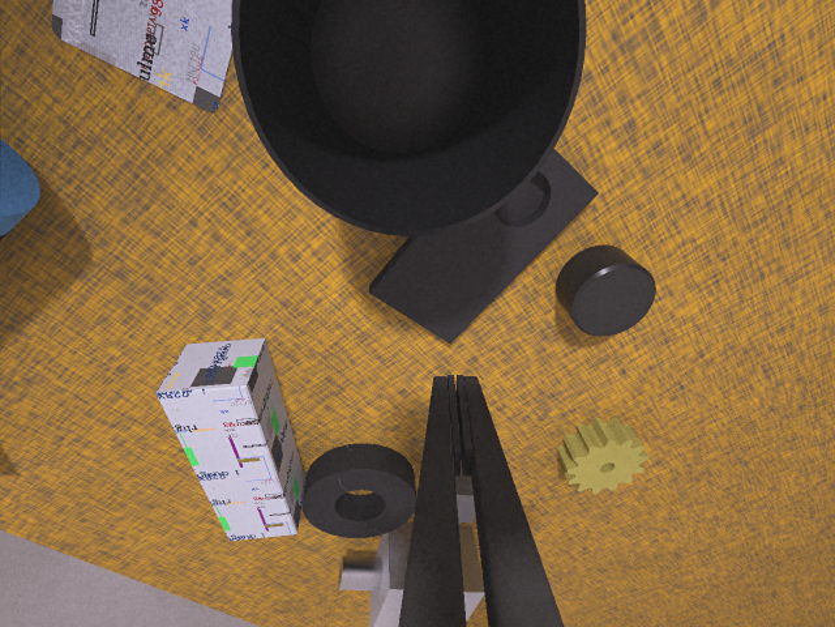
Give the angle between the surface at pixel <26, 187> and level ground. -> 90°
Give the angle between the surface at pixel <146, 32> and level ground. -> 0°
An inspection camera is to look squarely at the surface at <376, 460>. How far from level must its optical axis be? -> 0°
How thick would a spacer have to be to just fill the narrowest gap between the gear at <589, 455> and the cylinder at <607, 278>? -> 84mm
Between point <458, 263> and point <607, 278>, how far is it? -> 66mm
